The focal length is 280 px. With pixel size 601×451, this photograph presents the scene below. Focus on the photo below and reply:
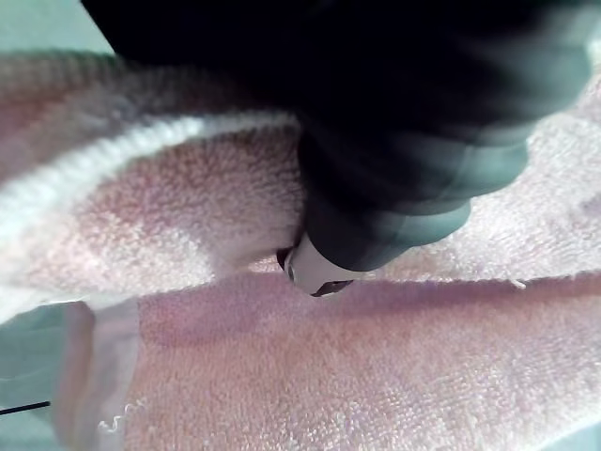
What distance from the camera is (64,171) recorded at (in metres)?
0.077

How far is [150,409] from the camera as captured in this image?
0.135 metres

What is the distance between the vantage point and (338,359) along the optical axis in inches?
5.54

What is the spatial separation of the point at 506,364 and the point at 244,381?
123mm

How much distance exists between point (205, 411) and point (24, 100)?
0.134m

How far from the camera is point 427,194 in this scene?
2.54 inches

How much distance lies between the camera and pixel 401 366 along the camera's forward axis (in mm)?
136

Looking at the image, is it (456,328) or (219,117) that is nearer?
(219,117)

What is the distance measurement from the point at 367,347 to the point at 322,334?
23 mm

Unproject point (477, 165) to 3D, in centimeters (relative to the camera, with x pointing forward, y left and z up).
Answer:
(6.0, -3.6, 1.5)

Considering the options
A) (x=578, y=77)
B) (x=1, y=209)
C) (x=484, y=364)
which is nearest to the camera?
(x=578, y=77)

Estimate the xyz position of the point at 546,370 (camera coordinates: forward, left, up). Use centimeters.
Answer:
(12.8, -10.7, -6.1)

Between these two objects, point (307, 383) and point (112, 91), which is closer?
point (112, 91)

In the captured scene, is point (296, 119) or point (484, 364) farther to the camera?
point (484, 364)

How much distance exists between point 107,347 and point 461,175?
17.5 centimetres

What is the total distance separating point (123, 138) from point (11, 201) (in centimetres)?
3.4

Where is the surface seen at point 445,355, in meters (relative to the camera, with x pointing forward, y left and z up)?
(0.136, -0.066, -0.058)

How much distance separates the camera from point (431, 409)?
0.125 m

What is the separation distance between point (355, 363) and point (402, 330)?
2.9cm

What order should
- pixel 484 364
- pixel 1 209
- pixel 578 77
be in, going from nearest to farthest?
pixel 578 77 → pixel 1 209 → pixel 484 364

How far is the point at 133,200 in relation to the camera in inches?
3.43

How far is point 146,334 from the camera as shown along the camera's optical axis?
0.495 ft

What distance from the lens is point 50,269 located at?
0.090m
